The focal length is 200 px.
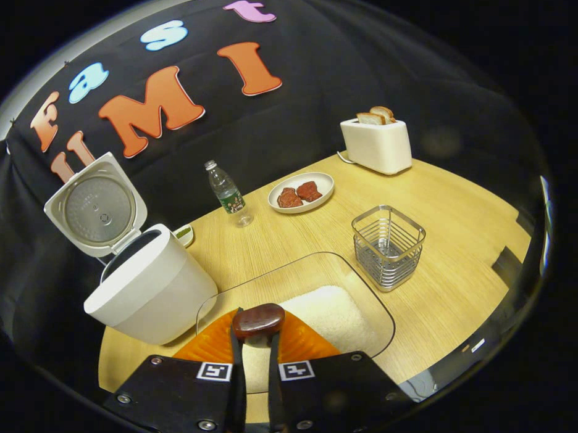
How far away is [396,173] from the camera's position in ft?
1.634

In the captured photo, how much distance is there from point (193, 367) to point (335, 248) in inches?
13.94

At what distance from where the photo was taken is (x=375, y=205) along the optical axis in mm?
445

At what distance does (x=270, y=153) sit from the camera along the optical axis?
2.446 feet

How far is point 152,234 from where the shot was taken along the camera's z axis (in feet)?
1.284

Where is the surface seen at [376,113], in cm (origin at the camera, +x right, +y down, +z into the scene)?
(27.8, -34.3, 46.9)

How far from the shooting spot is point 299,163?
803 millimetres

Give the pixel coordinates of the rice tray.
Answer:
(325,317)

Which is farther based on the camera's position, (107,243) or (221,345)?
(107,243)

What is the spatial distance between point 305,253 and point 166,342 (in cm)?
34.3

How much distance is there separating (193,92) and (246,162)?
0.381 m

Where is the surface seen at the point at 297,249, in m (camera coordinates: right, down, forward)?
(0.019, 0.079, 0.417)

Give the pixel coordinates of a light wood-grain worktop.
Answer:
[449, 206]

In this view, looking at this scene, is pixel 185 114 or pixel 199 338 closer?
pixel 199 338

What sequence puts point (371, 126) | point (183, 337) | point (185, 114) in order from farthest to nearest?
point (185, 114), point (371, 126), point (183, 337)

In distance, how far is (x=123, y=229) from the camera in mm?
373

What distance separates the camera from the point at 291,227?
490mm

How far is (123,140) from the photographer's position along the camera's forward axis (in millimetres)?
494

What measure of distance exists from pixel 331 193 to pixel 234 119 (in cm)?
46.3
